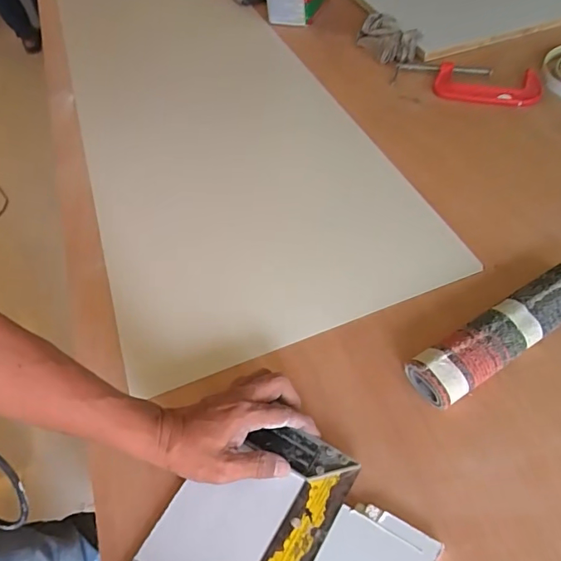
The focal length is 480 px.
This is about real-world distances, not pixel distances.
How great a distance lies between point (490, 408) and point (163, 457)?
333 millimetres

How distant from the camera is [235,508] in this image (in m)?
0.45

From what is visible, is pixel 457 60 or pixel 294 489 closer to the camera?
pixel 294 489

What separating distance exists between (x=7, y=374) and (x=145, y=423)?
0.395ft

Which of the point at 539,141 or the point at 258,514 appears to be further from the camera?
the point at 539,141

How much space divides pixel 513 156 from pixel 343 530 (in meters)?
0.59

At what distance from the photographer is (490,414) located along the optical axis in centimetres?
49.4

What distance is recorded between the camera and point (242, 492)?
45.4cm

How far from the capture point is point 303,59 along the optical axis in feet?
3.47

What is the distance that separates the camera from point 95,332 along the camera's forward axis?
634 millimetres

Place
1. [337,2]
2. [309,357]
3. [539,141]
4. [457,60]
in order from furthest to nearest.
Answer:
[337,2] > [457,60] > [539,141] > [309,357]

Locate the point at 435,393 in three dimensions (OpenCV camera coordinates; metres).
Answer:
(0.155, 0.113, 0.476)

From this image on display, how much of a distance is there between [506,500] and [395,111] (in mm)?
649

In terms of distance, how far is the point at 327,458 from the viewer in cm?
46.0

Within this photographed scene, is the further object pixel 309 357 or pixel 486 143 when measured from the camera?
pixel 486 143

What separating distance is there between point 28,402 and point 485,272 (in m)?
0.52

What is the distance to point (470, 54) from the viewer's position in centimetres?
91.1

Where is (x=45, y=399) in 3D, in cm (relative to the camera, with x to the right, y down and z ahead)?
(-19.1, 9.7, 38.7)

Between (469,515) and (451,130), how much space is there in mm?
601

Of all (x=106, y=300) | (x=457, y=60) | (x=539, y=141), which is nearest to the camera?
(x=106, y=300)

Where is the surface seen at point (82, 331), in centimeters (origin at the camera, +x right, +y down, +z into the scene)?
(-26.4, 6.8, 63.4)

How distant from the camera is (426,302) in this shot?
1.911ft

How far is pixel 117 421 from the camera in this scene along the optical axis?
1.347ft
